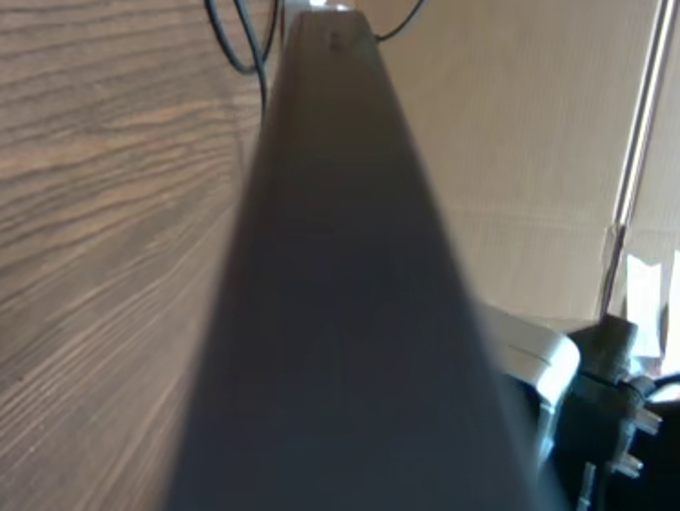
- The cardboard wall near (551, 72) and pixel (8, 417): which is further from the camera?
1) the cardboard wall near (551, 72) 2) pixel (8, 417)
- 1) the cardboard wall near (551, 72)
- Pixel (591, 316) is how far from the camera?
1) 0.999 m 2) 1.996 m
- 1) 0.999 m
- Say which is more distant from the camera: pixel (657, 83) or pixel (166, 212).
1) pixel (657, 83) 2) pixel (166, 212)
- 1) pixel (657, 83)
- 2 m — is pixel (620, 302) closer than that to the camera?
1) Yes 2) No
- 1) Yes
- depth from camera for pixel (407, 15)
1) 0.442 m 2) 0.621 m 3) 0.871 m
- 3) 0.871 m
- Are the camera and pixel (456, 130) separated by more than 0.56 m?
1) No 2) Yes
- 2) Yes
